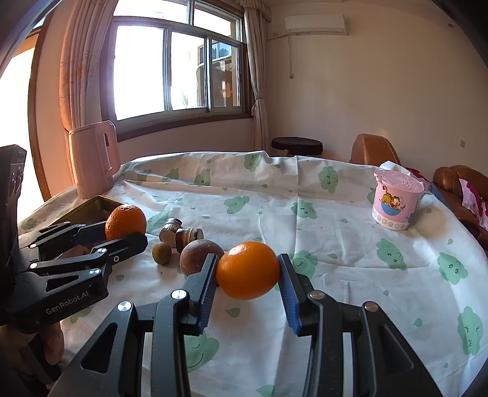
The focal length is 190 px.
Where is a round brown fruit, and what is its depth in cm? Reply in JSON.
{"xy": [194, 254], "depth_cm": 17.5}
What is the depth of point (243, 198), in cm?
36.3
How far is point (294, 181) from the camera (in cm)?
37.7
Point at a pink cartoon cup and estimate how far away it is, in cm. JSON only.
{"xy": [399, 192], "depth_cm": 22.6}
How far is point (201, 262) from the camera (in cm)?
16.9
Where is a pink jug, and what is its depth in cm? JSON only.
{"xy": [94, 146], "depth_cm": 37.8}
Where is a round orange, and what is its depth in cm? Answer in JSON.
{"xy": [248, 270], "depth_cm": 9.8}
